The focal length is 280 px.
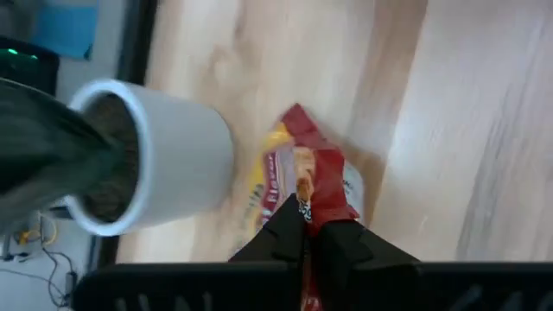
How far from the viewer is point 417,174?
162mm

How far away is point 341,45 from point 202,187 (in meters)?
0.134

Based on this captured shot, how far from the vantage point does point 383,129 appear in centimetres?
17.2

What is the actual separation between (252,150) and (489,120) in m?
0.151

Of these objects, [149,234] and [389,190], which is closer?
[389,190]

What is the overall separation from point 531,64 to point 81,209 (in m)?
0.254

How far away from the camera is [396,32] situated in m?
0.170

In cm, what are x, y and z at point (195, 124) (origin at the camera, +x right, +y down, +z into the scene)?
(-5.6, -2.2, 18.8)

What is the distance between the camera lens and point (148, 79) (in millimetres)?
284

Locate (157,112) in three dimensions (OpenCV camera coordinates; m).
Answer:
(-0.072, -0.027, 0.165)

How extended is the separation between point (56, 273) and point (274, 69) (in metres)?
2.795

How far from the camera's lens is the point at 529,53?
0.139m

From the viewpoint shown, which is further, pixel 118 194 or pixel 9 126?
pixel 118 194

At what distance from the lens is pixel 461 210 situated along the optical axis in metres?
0.151

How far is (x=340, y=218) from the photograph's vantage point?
81 millimetres

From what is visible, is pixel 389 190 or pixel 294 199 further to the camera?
pixel 389 190

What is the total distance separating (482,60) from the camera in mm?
148

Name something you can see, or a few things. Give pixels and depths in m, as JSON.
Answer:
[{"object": "red-and-yellow noodle packet", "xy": [307, 176], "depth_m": 0.090}, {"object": "white plant pot", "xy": [151, 155], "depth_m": 0.151}]
